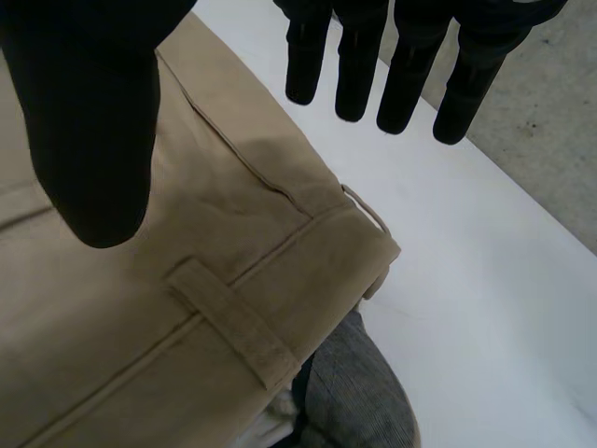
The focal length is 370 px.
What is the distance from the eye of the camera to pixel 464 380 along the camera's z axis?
22.3 cm

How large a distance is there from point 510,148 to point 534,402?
0.462 meters

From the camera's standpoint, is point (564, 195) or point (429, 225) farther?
point (564, 195)

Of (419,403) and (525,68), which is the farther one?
(525,68)

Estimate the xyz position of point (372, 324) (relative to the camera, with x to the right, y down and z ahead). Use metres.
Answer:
(0.046, 0.061, 0.216)

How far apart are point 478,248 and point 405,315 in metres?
0.159

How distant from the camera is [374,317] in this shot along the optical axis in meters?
0.220

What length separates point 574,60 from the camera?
1.686ft

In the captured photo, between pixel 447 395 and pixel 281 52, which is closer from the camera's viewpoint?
pixel 447 395

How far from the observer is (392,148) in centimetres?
40.8

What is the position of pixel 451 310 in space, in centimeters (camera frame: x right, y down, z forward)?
(11.2, 6.4, 26.3)

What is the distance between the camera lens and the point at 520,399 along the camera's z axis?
0.778ft

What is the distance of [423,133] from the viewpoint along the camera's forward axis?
19.94 inches

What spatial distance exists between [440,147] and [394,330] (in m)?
0.361

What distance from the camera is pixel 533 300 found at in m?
0.338

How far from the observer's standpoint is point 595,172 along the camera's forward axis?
52.8cm

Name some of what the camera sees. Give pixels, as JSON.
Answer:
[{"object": "trousers", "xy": [141, 327]}, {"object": "grey garment", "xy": [360, 401]}]

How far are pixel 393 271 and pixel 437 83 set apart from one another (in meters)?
0.499
